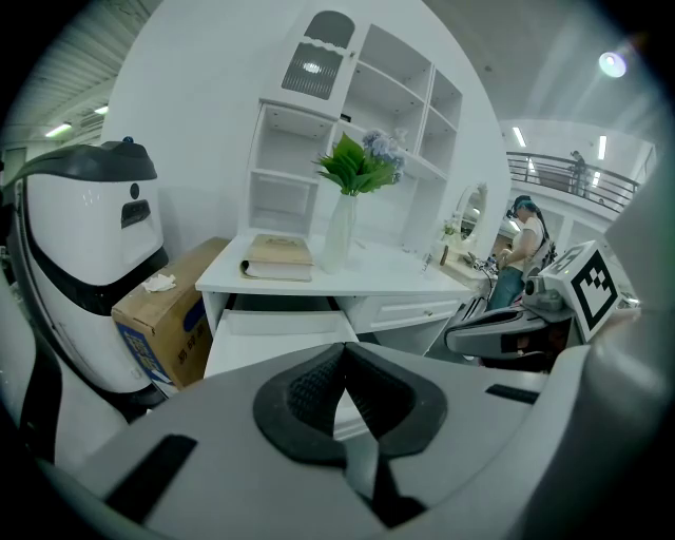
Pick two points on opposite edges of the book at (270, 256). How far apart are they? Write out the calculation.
True size ≈ 14.9 cm
Edge pixels: (245, 255), (311, 260)
Apparent size = sqrt((311 - 245)^2 + (260 - 255)^2) = 66 px
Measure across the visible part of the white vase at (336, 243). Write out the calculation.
True size ≈ 20.1 cm
Edge pixels: (331, 272), (347, 195)
Apparent size = sqrt((347 - 331)^2 + (272 - 195)^2) = 79 px
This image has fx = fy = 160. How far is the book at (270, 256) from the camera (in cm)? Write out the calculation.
Depth = focal length * true size / apparent size = 160 * 14.9 / 66 = 36.1 cm
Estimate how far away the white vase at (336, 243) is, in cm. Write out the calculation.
Depth = focal length * true size / apparent size = 160 * 20.1 / 79 = 40.7 cm
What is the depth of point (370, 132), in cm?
31.0
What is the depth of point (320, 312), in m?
0.47
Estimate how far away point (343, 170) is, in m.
0.32
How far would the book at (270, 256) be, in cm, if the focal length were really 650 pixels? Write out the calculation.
Depth = focal length * true size / apparent size = 650 * 14.9 / 66 = 146.7 cm
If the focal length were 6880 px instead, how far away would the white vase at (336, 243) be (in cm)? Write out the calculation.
Depth = focal length * true size / apparent size = 6880 * 20.1 / 79 = 1750.5 cm
